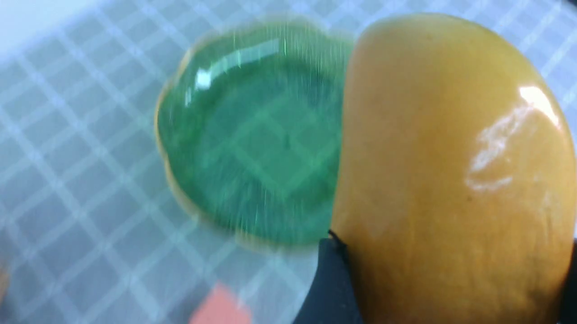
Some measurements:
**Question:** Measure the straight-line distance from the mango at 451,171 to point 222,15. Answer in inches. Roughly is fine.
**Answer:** roughly 19 in

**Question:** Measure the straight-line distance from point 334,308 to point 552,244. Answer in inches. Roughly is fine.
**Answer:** roughly 2 in

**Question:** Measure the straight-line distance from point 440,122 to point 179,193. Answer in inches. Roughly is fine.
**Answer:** roughly 13 in

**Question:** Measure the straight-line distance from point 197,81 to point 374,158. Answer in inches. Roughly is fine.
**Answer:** roughly 14 in

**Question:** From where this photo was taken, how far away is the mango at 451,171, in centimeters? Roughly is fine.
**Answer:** About 9 cm.

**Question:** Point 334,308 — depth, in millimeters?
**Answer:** 78 mm.

